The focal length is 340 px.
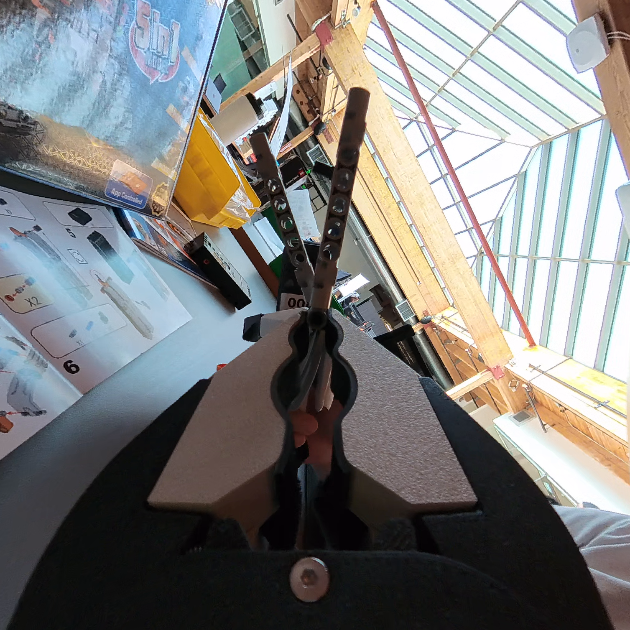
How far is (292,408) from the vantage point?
14.6 cm

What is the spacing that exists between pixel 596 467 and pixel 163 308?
642.6 centimetres

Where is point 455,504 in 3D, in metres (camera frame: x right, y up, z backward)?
(0.027, -0.036, -0.060)

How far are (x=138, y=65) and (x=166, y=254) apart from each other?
179 mm

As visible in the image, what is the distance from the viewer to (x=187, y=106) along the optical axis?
0.313 m

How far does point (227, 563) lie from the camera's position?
49 mm

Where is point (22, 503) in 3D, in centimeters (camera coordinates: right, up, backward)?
(-10.9, -7.2, -12.2)

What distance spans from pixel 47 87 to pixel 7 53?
0.022m

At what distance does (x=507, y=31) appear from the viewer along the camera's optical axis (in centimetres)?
536.0

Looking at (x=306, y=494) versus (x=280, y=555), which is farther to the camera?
(x=306, y=494)

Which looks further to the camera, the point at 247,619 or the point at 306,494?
the point at 306,494

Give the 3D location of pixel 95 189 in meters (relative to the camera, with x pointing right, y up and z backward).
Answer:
(-0.148, 0.083, -0.241)

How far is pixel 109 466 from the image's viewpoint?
0.069m

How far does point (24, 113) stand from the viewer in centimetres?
17.8

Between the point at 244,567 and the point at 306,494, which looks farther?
the point at 306,494

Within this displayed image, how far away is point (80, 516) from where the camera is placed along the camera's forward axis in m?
0.060

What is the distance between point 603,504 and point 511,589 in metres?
5.801

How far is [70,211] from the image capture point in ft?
0.878

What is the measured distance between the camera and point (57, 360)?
0.555 feet

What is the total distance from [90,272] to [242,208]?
0.407 meters
